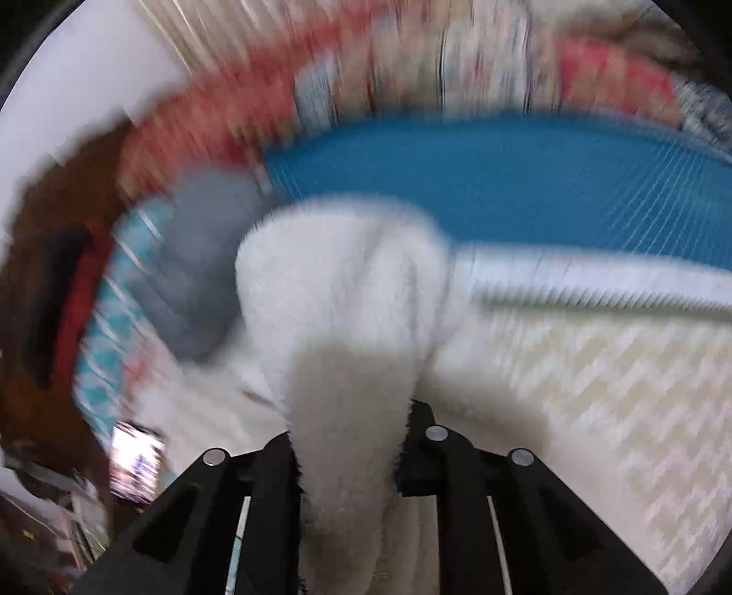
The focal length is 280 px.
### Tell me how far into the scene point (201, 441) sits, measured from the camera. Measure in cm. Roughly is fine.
It's 25 centimeters away.

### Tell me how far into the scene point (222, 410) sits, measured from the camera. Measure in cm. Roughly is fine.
It's 26 centimeters away.

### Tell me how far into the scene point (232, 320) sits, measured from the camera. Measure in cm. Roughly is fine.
It's 32 centimeters away.

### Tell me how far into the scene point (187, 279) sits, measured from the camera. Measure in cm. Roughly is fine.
It's 29 centimeters away.

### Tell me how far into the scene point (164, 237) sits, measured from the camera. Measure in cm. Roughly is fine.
It's 29 centimeters away.

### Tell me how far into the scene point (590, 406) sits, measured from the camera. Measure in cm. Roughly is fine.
It's 14 centimeters away.

